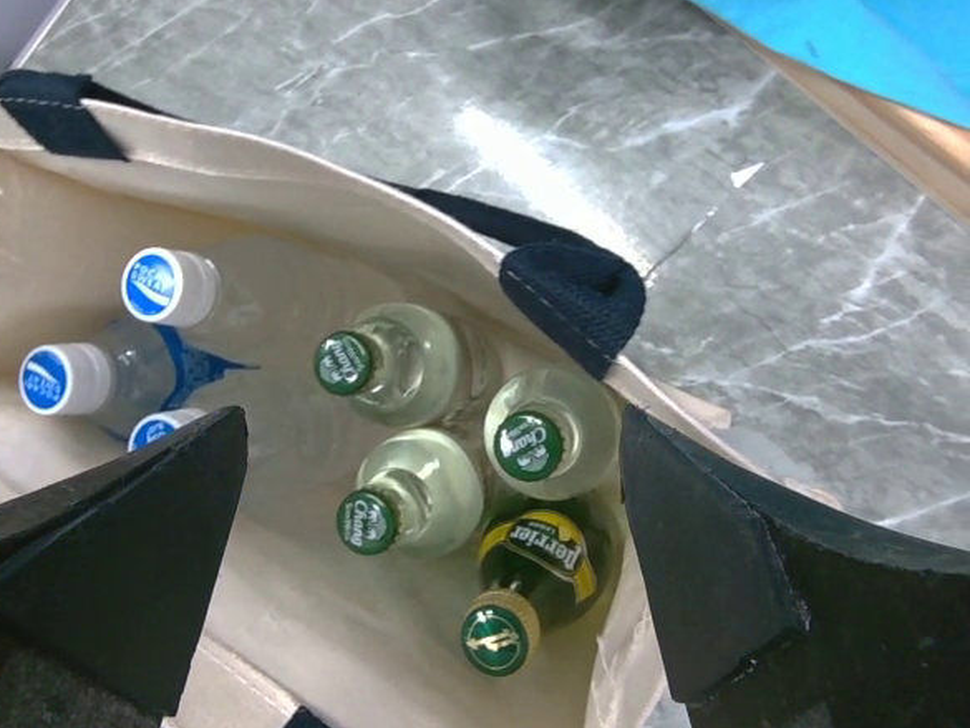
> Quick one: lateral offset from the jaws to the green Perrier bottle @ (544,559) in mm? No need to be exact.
45 right
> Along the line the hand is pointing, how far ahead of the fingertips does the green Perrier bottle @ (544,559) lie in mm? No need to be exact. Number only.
26
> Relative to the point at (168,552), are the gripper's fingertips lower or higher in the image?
higher
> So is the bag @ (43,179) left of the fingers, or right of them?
left
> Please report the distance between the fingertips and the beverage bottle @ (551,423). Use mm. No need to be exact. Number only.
108
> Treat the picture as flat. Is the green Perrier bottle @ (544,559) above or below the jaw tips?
below
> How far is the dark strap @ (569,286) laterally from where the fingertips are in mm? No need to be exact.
34 right
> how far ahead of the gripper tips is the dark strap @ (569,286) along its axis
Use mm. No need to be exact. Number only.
32
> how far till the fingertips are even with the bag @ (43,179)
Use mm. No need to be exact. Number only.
138
